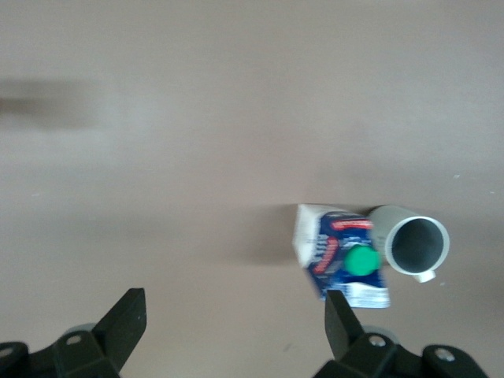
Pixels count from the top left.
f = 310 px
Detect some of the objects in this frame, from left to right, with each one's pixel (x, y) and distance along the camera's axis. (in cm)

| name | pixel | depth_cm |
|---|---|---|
| blue and white carton | [334, 245] | 33.9 |
| white mug | [414, 244] | 47.0 |

